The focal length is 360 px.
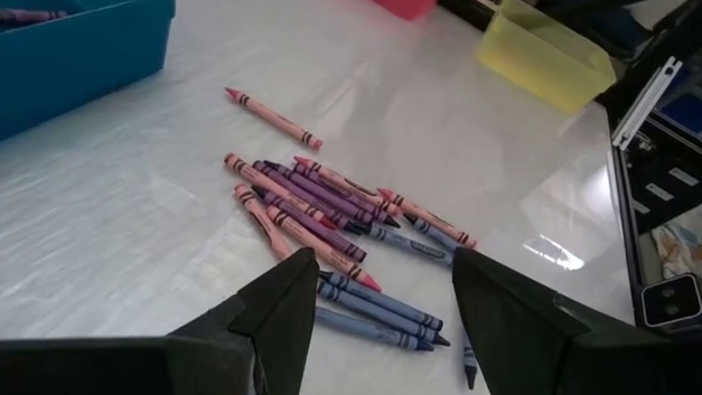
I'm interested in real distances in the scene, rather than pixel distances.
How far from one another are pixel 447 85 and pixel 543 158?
146 mm

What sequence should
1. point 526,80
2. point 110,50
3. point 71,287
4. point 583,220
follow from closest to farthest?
point 71,287, point 110,50, point 583,220, point 526,80

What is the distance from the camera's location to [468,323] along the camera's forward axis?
0.094 metres

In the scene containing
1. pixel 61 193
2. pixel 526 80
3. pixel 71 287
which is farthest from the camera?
pixel 526 80

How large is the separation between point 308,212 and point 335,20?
1.045 ft

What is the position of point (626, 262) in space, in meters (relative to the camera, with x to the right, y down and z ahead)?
(0.278, 0.066, 0.361)

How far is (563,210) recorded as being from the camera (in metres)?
0.378

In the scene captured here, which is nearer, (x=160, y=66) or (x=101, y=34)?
(x=101, y=34)

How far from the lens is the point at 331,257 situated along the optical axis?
0.748 feet

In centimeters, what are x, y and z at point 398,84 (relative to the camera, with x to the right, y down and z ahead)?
(5.4, -12.9, 41.5)

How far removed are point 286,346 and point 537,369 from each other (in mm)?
48

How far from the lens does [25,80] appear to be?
19.6 cm

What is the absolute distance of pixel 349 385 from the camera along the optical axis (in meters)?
0.195

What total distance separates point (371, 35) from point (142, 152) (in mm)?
336

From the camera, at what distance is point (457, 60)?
1.691 ft

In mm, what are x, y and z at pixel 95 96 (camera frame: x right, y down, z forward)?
(-175, -69, 247)

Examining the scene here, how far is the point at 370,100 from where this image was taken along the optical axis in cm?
37.5

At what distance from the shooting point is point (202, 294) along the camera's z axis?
7.75 inches

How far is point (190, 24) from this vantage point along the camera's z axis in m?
0.346

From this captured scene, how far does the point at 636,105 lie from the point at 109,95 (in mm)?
664

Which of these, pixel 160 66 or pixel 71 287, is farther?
pixel 160 66

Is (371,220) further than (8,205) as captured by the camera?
Yes

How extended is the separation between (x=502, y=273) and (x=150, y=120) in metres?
0.258
